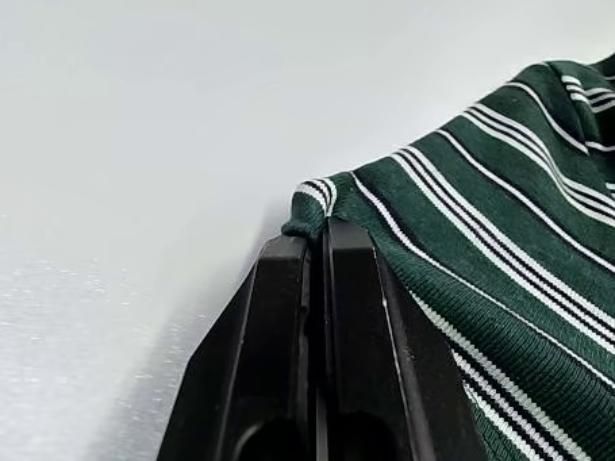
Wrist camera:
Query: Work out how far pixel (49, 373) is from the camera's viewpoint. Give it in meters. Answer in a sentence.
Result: From the lens, pixel (49, 373) is about 0.086 m away.
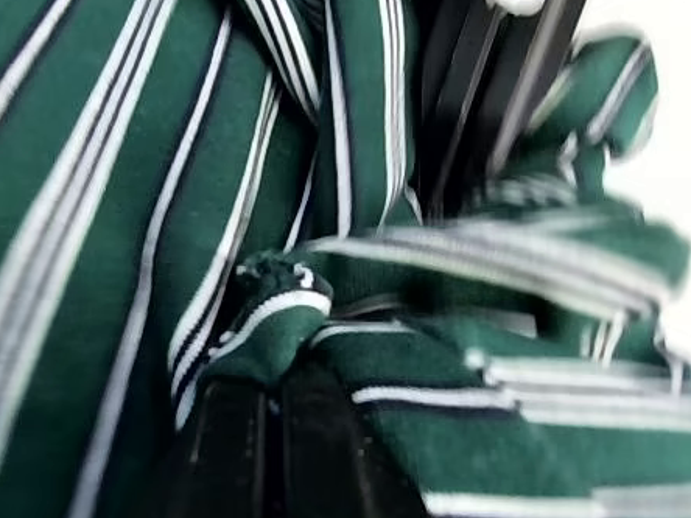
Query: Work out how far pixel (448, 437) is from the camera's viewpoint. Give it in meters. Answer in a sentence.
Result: From the lens, pixel (448, 437) is about 0.071 m away.
